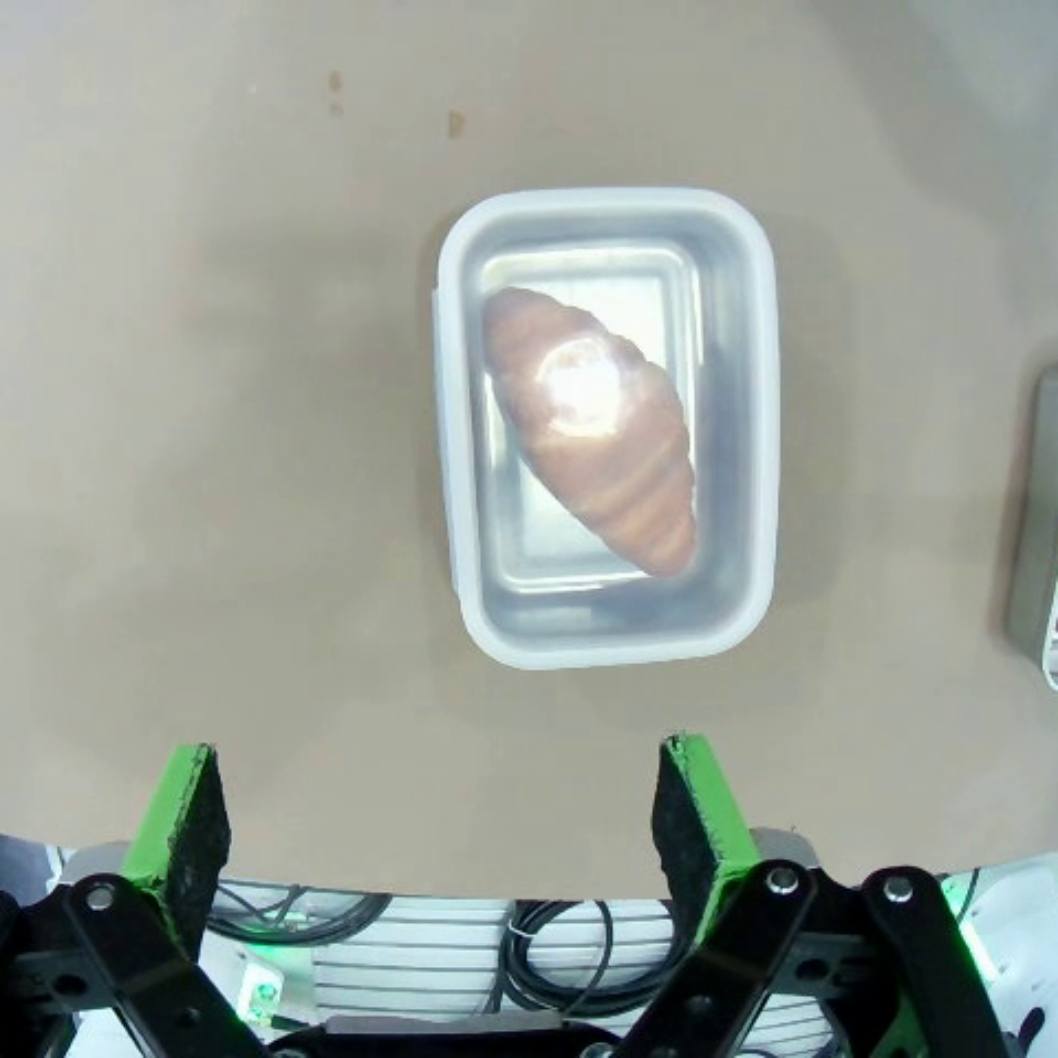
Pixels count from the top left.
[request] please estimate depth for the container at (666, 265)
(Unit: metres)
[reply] Maybe 0.335 m.
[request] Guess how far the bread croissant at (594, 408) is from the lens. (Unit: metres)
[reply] 0.310 m from the camera.
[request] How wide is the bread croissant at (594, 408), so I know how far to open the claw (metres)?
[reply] Probably around 0.067 m.
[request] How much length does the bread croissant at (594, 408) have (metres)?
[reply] 0.128 m or so.
